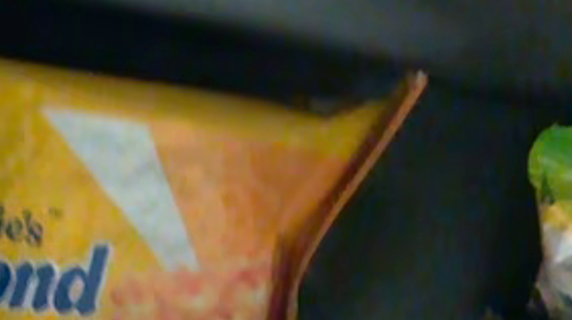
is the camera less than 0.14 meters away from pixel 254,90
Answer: yes
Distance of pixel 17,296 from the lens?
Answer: The depth is 0.082 meters.
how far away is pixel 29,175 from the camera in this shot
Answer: Maybe 0.080 meters.
